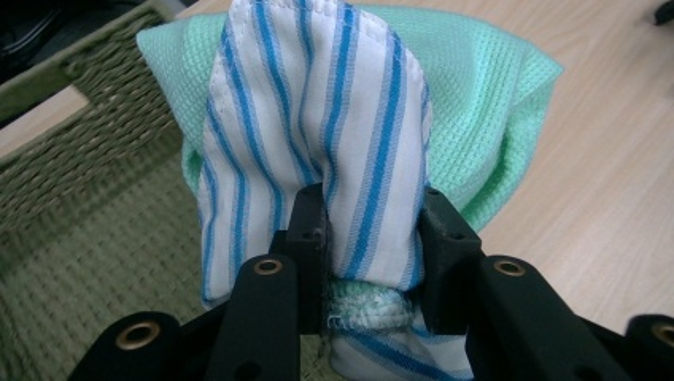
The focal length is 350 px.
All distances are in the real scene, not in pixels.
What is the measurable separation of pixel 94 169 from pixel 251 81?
1.001ft

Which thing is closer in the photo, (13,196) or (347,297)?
(347,297)

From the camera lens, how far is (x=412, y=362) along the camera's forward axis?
3.36 inches

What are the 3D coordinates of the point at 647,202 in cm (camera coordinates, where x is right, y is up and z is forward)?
(27.2, -1.0, 29.9)

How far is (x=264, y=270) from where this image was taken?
0.226ft

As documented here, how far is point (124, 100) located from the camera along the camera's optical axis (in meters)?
0.294

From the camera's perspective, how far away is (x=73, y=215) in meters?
0.314

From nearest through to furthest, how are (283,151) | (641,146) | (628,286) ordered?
(283,151)
(628,286)
(641,146)

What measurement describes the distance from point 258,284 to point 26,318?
33.5 cm

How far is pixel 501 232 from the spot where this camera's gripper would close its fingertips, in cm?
22.6

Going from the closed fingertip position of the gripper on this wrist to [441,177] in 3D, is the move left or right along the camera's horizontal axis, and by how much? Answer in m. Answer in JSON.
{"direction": "right", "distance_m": 0.024}

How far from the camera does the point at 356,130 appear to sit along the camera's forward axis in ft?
0.275

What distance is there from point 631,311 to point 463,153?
27.1cm

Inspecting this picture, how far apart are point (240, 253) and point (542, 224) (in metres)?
0.282

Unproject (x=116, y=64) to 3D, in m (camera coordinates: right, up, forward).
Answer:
(-0.172, 0.099, 0.268)

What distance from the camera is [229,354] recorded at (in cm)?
4.9

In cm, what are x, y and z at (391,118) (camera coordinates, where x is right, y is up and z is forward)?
(1.3, 1.8, 8.3)

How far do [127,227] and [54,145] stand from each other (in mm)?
88

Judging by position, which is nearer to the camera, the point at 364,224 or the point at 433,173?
the point at 364,224

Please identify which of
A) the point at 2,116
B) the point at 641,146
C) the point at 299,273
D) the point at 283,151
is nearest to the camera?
the point at 299,273

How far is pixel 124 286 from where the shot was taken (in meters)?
0.289

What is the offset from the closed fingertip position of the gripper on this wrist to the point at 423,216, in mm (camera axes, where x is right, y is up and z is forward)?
(12, 1, -27)

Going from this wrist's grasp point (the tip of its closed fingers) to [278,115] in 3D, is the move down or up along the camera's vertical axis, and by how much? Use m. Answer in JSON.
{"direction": "up", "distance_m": 0.029}

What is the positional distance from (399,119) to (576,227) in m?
0.288

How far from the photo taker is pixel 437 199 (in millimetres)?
93

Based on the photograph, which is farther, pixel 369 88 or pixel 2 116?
pixel 2 116

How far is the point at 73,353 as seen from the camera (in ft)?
0.883
